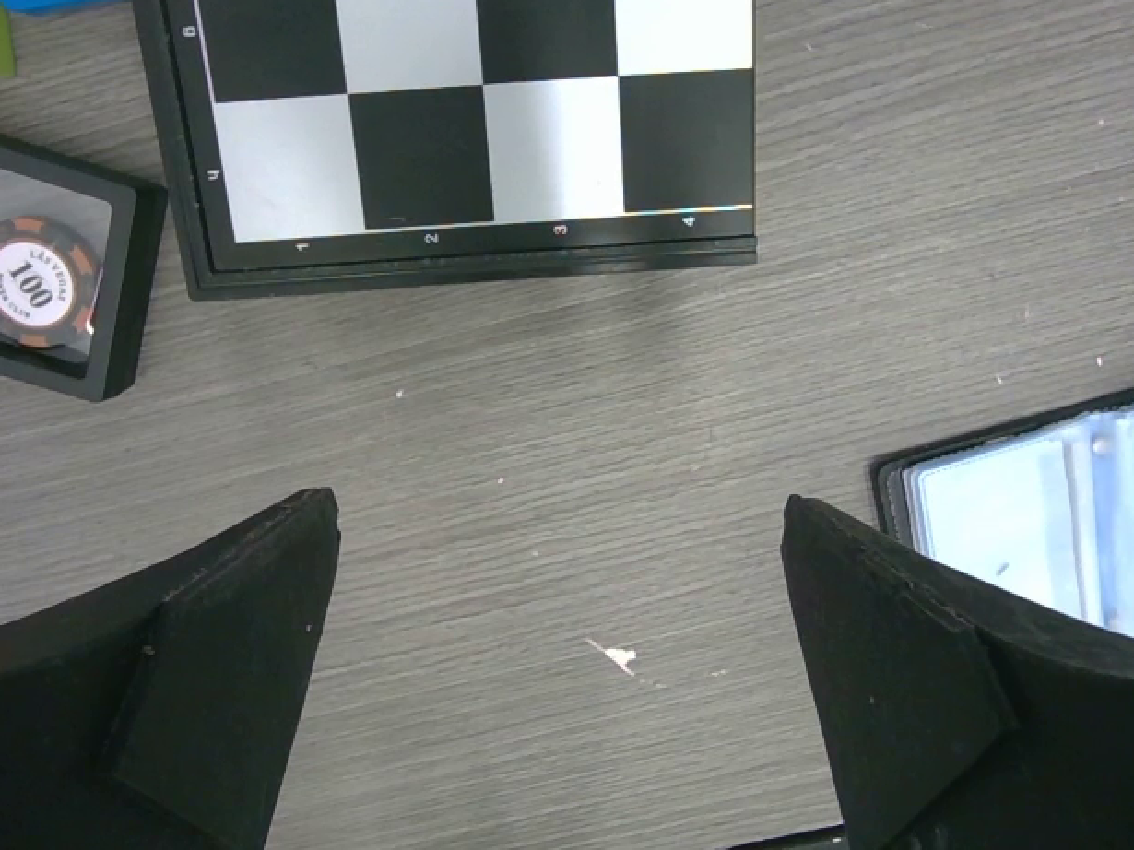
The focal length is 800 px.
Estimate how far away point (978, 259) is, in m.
0.261
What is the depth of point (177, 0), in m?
0.200
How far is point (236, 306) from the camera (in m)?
0.261
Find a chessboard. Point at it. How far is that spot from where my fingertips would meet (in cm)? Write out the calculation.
Where the fingertips would meet: at (554, 508), depth ≈ 14.9 cm
Chessboard: at (443, 122), depth ≈ 21.0 cm
Forward = object depth - fingertip depth = 21.0 - 14.9 = 6.1 cm
Right of the fingertips ≈ -3.1 cm
Down from the fingertips ≈ -9.4 cm
Straight-line distance = sqrt(forward^2 + right^2 + down^2) = sqrt(6.1^2 + (-3.1)^2 + (-9.4)^2) = 11.6 cm
